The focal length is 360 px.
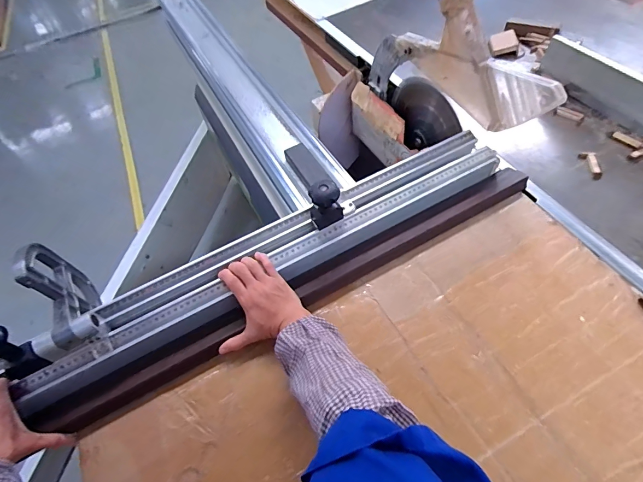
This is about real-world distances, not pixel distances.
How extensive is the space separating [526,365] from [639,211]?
370mm

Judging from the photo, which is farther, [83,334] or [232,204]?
[232,204]

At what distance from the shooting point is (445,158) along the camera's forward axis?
26.71 inches

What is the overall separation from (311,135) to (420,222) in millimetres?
530

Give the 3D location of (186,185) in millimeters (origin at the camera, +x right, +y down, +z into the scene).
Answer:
(-606, -248, 1632)

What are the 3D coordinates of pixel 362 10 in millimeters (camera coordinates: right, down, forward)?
(131, -743, 1173)

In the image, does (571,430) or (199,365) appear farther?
(199,365)

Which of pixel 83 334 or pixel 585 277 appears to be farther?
pixel 585 277

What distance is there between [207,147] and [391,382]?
1420 mm

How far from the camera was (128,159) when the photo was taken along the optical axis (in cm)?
203.0

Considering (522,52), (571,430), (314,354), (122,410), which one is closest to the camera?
(314,354)

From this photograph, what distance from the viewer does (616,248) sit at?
0.608 metres

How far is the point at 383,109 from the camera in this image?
37.32 inches

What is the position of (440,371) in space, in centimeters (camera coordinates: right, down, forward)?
(17.0, 18.6, 52.1)

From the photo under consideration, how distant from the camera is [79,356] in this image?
20.48 inches

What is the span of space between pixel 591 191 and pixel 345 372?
60.6 centimetres

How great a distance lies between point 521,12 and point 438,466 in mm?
1252

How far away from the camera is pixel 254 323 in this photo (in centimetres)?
54.5

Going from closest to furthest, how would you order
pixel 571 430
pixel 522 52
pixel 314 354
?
pixel 314 354 < pixel 571 430 < pixel 522 52

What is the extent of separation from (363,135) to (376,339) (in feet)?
2.361

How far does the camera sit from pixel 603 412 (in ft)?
1.574

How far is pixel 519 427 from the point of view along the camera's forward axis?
0.478 metres

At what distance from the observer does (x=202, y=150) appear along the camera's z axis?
161.7 centimetres
